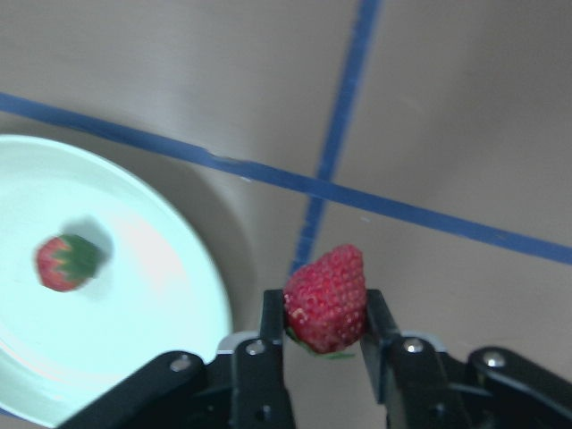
The point at (269, 180) vs the strawberry located at (327, 298): is the first one farther from the camera? Yes or no?
Yes.

Checking: how far is the point at (410, 222) from my camera right now? Answer in a sentence.
I'd say 9.1 inches.

Next, the distance between the point at (410, 222) and the strawberry located at (327, 298). Answer in a sentence.
It comes to 4.5 inches.

How much extra depth does the point at (159, 258) have over the point at (447, 381)? Tell me briefly.
Something like 5.8 inches.

Please compare the point at (455, 343) and the point at (9, 48) and say which is nearer to the camera. Answer in a sentence.
The point at (9, 48) is closest.

The point at (119, 53) — depth? Tell me briefly.
Somewhere near 8.2 inches.

Could you work out the distance between the point at (447, 381) and the point at (455, 343)? Tell me briefly.
~7.2 inches

